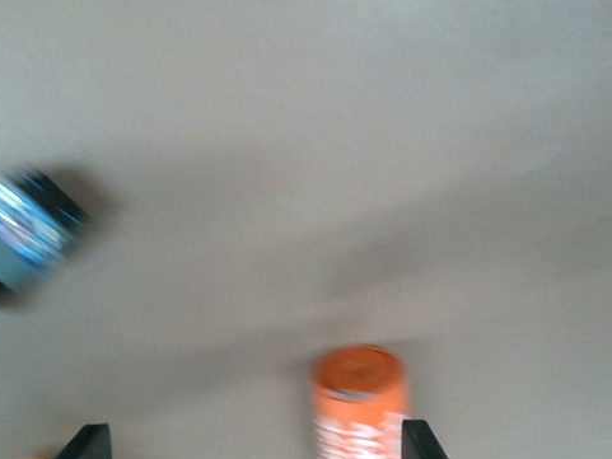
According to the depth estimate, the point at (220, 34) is 213 mm from the camera.
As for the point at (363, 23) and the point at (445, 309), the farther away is the point at (445, 309).
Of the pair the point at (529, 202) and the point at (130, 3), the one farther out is the point at (529, 202).
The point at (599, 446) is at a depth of 297 mm.
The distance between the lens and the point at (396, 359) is 249 mm.
